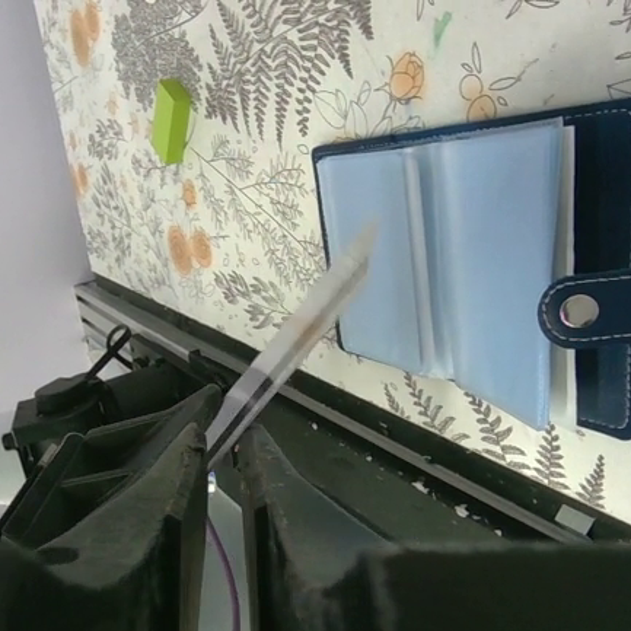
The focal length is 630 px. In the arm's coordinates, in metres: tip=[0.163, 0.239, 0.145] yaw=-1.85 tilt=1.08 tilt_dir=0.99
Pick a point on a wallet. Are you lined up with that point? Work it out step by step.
Wallet: pixel (515, 302)
Going straight down, the gripper lands at: (548, 310)
Gap right in the image ~ -0.014 m
Gap up in the image ~ -0.005 m
Image right, in the arm's axes = (cos(yaw), sin(yaw)) = (cos(-1.85), sin(-1.85)) = (-0.276, -0.961)
Image up, in the arm's axes = (-sin(yaw), cos(yaw)) = (0.961, -0.276)
Move = gap right * image right + gap up * image up = -0.014 * (-0.276, -0.961) + (-0.005) * (0.961, -0.276) = (-0.001, 0.015) m
Target = tip + move = (0.163, 0.239) + (-0.001, 0.015) = (0.162, 0.254) m
Distance to move = sqrt((-0.001)**2 + 0.015**2) = 0.015 m
Lined up (within 0.02 m)? 0.015 < 0.02, so yes
